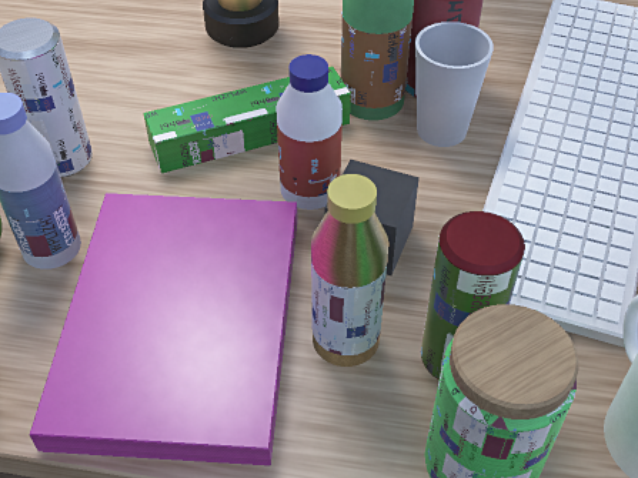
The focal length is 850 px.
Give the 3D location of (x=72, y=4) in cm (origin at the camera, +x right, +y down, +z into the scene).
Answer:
(-26.9, -25.5, 92.7)

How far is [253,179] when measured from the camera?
749mm

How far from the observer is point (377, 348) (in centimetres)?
63.0

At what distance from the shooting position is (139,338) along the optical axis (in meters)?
0.61

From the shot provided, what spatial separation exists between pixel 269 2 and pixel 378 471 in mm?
508

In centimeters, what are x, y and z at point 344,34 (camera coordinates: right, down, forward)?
(2.3, -18.0, 75.2)

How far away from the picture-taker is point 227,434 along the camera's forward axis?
55.6cm

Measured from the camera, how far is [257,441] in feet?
1.81

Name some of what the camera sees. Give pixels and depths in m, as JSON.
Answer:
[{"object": "bottle", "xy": [348, 274], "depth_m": 0.539}, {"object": "can", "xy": [44, 87], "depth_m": 0.675}]

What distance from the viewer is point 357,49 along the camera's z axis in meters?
0.75

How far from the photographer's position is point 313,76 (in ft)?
2.09

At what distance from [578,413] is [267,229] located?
27.2 centimetres

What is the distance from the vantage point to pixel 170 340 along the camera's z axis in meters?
0.60

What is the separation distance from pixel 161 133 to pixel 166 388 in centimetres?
25.0

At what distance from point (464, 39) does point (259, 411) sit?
38.0 cm
